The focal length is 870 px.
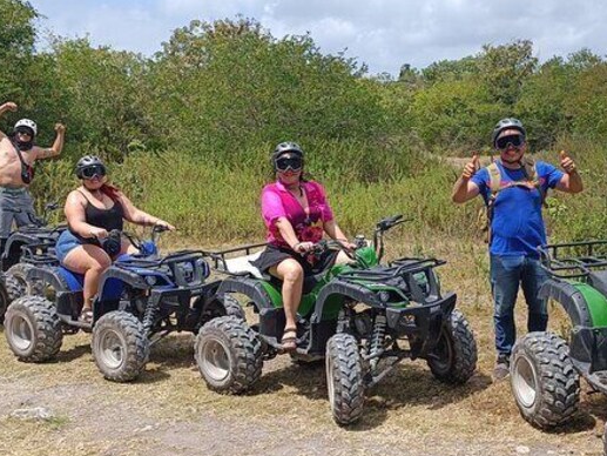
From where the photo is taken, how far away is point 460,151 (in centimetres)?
2762

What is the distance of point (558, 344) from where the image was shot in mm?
5116

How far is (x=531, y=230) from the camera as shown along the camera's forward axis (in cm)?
582

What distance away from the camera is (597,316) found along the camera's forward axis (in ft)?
16.3

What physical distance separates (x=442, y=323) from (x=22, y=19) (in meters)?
15.8

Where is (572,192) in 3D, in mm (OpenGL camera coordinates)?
(1820, 243, -5820)

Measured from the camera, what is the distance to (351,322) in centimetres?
600

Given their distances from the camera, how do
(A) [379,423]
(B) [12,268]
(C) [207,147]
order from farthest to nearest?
(C) [207,147]
(B) [12,268]
(A) [379,423]

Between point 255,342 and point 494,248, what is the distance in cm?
182

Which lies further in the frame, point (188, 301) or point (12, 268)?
point (12, 268)

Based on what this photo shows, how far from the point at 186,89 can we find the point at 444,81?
112 ft

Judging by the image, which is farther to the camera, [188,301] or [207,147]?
[207,147]

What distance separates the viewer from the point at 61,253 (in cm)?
764

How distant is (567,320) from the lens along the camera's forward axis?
24.8 ft

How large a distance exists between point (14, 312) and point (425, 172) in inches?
419

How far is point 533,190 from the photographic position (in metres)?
5.89

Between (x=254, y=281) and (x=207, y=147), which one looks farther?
(x=207, y=147)

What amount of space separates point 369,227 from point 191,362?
6.46 m

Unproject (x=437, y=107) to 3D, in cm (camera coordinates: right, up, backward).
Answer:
(611, 549, -3961)

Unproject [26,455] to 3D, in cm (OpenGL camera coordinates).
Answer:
(-169, -139, -534)

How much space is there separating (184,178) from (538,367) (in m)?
12.5

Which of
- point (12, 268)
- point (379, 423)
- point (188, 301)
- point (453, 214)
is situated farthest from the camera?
point (453, 214)

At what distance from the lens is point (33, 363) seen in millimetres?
7596
